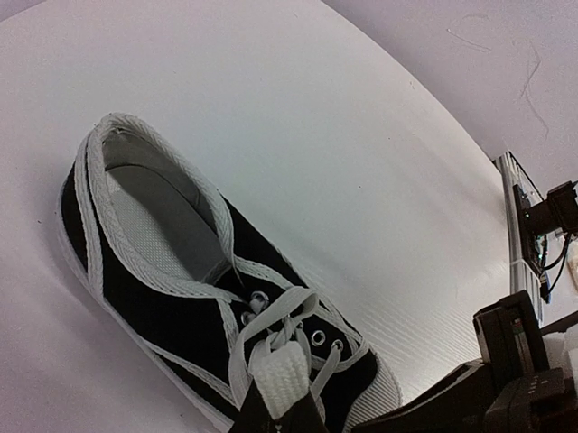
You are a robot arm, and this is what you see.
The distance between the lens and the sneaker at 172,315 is 11.4 cm.
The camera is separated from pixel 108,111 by 20.1 cm.
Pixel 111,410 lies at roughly 12.6 cm from the camera.
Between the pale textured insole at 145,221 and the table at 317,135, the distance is 19.5 cm.
